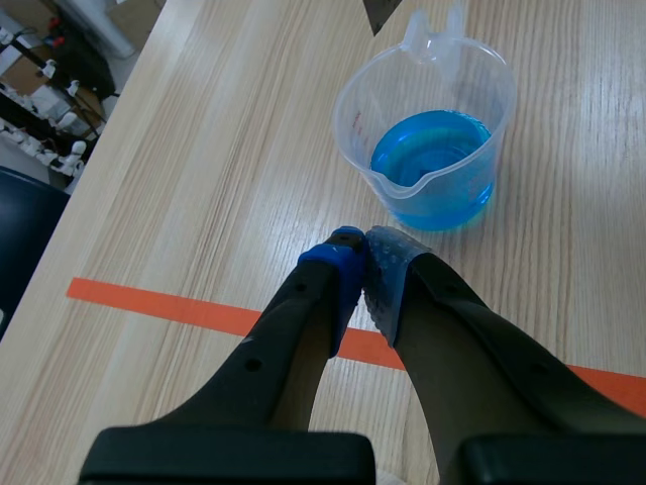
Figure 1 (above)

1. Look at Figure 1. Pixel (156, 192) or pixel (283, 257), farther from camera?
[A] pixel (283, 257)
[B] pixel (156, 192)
[B]
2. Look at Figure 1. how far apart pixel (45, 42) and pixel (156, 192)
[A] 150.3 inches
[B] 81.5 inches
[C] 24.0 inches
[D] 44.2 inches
[B]
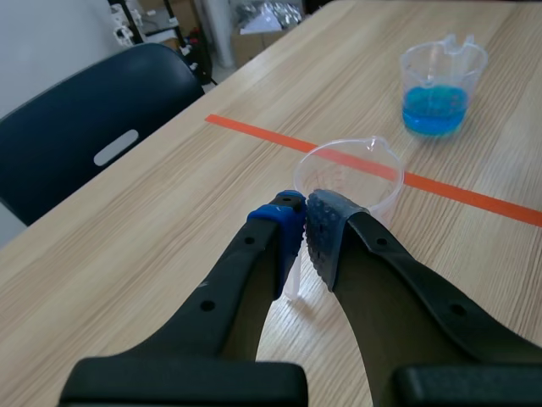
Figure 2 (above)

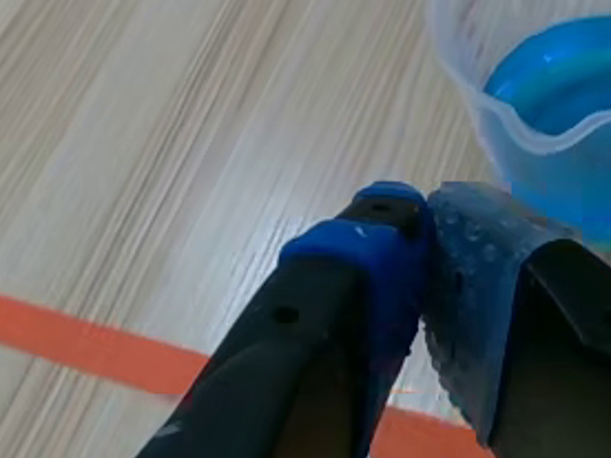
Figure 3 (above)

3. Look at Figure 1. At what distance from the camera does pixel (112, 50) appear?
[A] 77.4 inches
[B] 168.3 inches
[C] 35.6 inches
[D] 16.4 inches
[A]
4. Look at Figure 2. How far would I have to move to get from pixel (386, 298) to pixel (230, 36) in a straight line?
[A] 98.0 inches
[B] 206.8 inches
[A]
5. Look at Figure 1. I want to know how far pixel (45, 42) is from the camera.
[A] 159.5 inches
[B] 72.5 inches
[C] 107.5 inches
[B]
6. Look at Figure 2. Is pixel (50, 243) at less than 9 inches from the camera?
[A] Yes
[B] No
[B]
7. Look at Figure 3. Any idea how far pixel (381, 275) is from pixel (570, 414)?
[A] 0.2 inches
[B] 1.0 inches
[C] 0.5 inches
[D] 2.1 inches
[B]
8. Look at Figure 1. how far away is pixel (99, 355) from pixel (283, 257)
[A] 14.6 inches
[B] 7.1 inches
[B]
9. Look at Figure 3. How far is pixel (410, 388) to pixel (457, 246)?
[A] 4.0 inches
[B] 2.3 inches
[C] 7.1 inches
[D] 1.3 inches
[C]
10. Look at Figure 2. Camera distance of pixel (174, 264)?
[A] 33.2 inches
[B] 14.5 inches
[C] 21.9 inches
[B]
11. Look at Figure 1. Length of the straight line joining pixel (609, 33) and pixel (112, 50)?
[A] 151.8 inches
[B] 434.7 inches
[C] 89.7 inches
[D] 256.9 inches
[C]
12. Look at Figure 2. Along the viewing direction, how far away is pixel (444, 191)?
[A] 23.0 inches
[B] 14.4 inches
[B]
